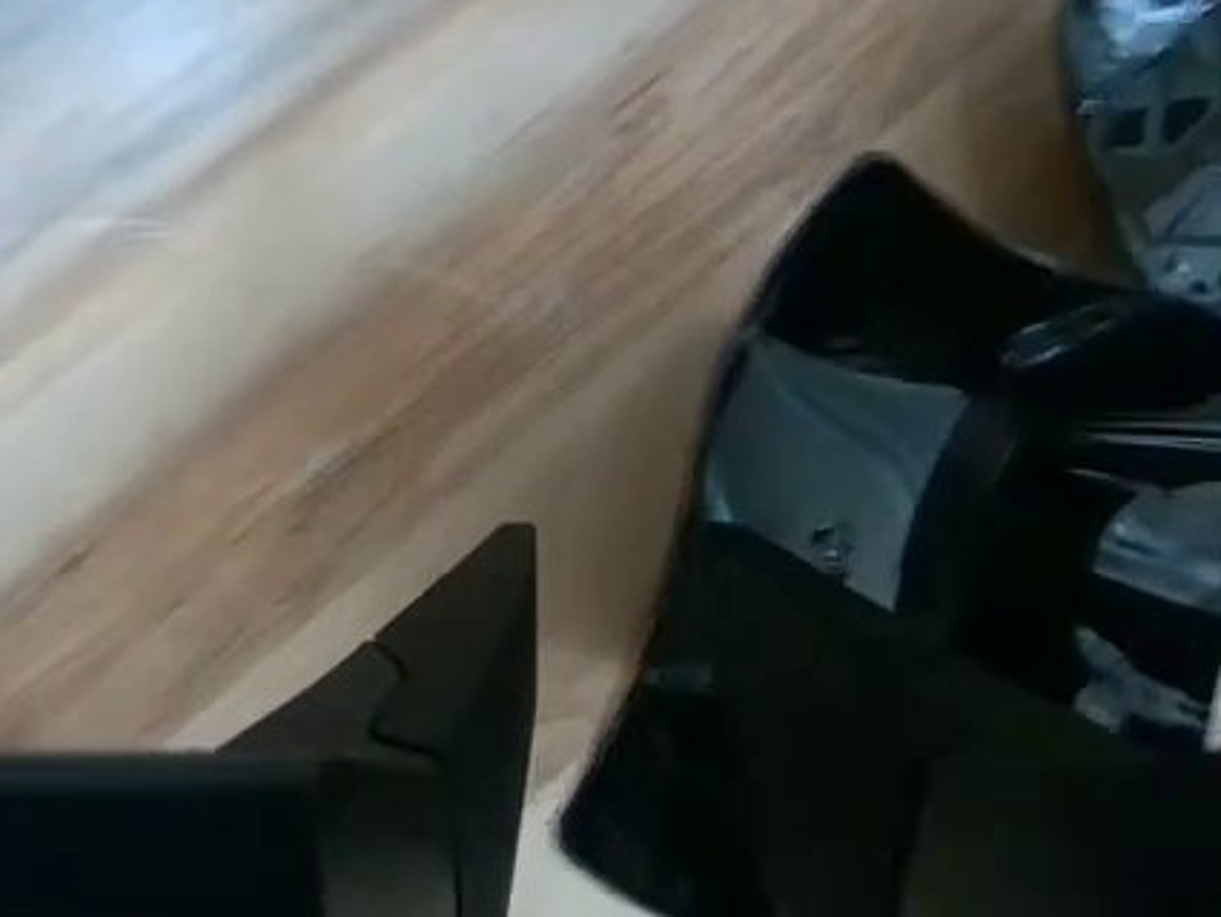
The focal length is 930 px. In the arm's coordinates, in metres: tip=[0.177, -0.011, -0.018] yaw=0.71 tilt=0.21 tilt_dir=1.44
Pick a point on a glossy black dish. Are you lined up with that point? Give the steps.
Glossy black dish: pixel (912, 431)
Going straight down, the gripper lands at: (586, 508)
Error right in the picture ≈ 0.036 m
Error up in the picture ≈ 0.015 m
Picture right, in the arm's axes = (cos(yaw), sin(yaw)) = (cos(0.71), sin(0.71)) = (0.758, 0.652)
Picture up, in the arm's axes = (-sin(yaw), cos(yaw)) = (-0.652, 0.758)
Move = error right * picture right + error up * picture up = 0.036 * (0.758, 0.652) + 0.015 * (-0.652, 0.758) = (0.018, 0.035) m
New position = tip + move = (0.177, -0.011) + (0.018, 0.035) = (0.195, 0.024) m
Length of the move = sqrt(0.018^2 + 0.035^2) = 0.039 m
Lined up (within 0.02 m)? 0.039 >= 0.02, so no
